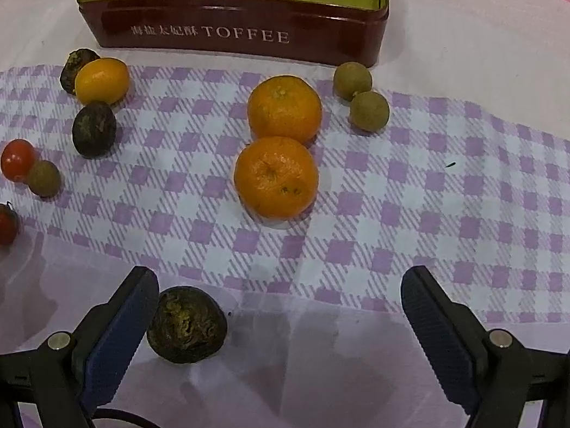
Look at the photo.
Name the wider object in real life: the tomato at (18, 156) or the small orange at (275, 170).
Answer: The small orange
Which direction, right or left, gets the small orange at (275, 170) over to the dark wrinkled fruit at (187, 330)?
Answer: Left
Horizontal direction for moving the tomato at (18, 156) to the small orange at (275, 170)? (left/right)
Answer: Right
